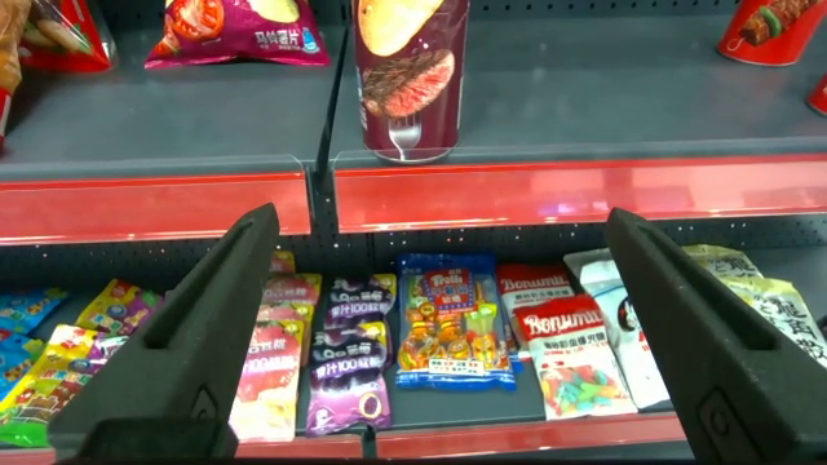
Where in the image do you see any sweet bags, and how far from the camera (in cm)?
(445, 310), 64 centimetres
